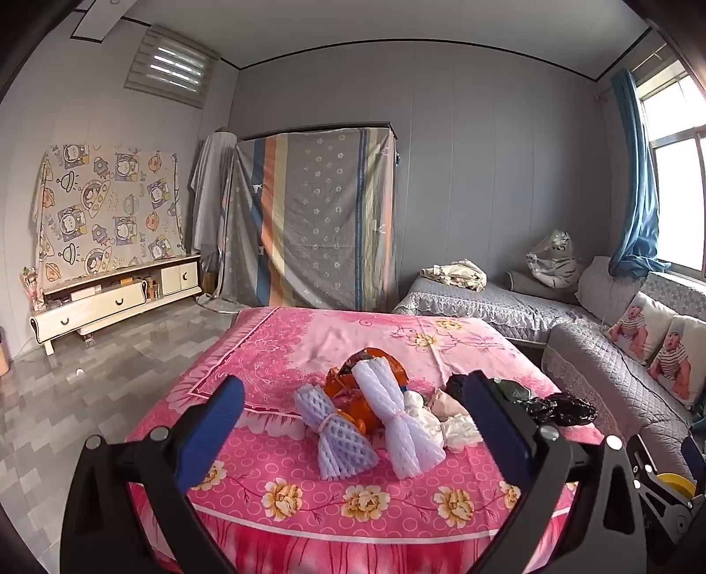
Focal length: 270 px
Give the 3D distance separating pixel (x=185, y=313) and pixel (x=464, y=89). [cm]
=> 343.4 cm
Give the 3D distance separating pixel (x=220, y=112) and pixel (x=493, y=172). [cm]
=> 315.5 cm
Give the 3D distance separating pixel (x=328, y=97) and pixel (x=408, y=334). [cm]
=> 272.6 cm
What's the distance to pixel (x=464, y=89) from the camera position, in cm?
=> 188.1 cm
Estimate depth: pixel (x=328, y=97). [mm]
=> 2239 mm
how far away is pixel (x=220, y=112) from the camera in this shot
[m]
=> 2.451 m
